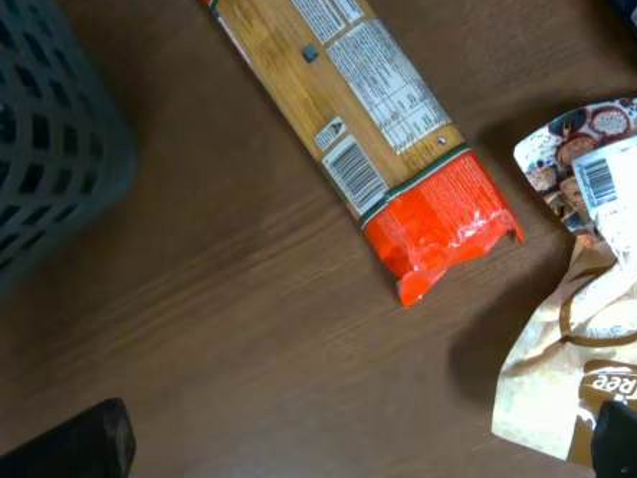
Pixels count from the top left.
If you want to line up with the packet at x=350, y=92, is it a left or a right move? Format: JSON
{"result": "left"}
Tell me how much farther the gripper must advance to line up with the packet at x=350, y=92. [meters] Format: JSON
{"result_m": 0.229}
